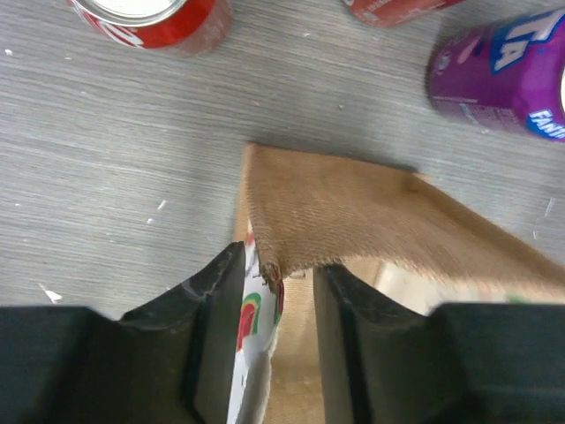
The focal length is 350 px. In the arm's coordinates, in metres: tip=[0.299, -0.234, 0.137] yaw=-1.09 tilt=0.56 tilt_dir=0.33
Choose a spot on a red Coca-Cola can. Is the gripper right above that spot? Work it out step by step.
Red Coca-Cola can: at (185, 26)
Going straight down, the gripper lands at: (277, 252)
Gap right in the image ≈ -0.036 m
Gap up in the image ≈ 0.090 m
Image right, in the arm's axes = (cos(yaw), sin(yaw)) = (cos(-1.09), sin(-1.09)) = (0.462, -0.887)
Image up, in the arm's axes = (-sin(yaw), cos(yaw)) = (0.887, 0.462)
Move = gap right × image right + gap up × image up = -0.036 × (0.462, -0.887) + 0.090 × (0.887, 0.462) = (0.063, 0.074) m
Target = tip + move = (0.299, -0.234) + (0.063, 0.074) = (0.362, -0.160) m
Length of the move = √(0.063² + 0.074²) = 0.097 m
Lined up (within 0.02 m)? 0.097 ≥ 0.02, so no
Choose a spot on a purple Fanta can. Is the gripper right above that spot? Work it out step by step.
Purple Fanta can: at (497, 77)
Going straight down, the gripper lands at: (277, 252)
Gap right in the image ≈ 0.114 m
Gap up in the image ≈ 0.076 m
Image right, in the arm's axes = (cos(yaw), sin(yaw)) = (cos(-1.09), sin(-1.09)) = (0.462, -0.887)
Image up, in the arm's axes = (-sin(yaw), cos(yaw)) = (0.887, 0.462)
Move = gap right × image right + gap up × image up = 0.114 × (0.462, -0.887) + 0.076 × (0.887, 0.462) = (0.120, -0.066) m
Target = tip + move = (0.299, -0.234) + (0.120, -0.066) = (0.419, -0.300) m
Length of the move = √(0.120² + (-0.066)²) = 0.137 m
Lined up (within 0.02 m)? 0.137 ≥ 0.02, so no
